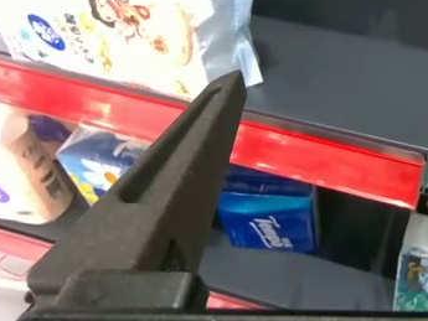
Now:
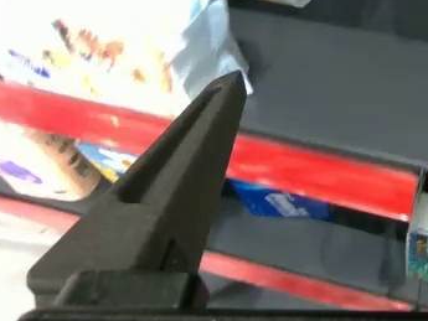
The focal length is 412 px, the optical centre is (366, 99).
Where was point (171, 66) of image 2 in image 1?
[195, 33]
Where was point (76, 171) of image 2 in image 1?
[47, 191]
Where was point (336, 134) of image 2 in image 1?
[344, 120]
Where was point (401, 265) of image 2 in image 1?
[388, 302]
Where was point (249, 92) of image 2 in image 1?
[257, 83]
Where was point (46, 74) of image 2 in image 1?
[61, 45]
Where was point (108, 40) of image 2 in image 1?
[138, 2]
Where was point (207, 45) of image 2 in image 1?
[230, 20]
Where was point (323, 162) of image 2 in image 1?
[330, 145]
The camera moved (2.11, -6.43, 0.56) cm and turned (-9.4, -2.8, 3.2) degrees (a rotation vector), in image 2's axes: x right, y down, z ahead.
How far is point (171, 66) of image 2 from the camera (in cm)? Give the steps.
Same point in image 1: (195, 33)
Lens distortion: small
Corrected for the turn = (195, 33) rotated by (9.4, 2.8, -3.2) degrees = (207, -27)
Parallax in y = -27 − 66 = -93 px
Pixels from centre = -27 − 99 = -126 px
Depth = (focal length × move down − pixels from centre × move ahead) / parallax = (412 × (-6.43) − (-126) × 0.56) / (-93) = (-2649.16 − (-70.56)) / (-93) = -2578.6 / (-93) = 27.7 cm
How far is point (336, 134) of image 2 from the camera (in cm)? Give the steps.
Same point in image 1: (344, 120)
Lens distortion: small
Corrected for the turn = (344, 120) rotated by (9.4, 2.8, -3.2) degrees = (363, 53)
Parallax in y = 53 − 134 = -81 px
Pixels from centre = 53 − 99 = -46 px
Depth = (focal length × move down − pixels from centre × move ahead) / parallax = (412 × (-6.43) − (-46) × 0.56) / (-81) = (-2649.16 − (-25.76)) / (-81) = -2623.4 / (-81) = 32.4 cm
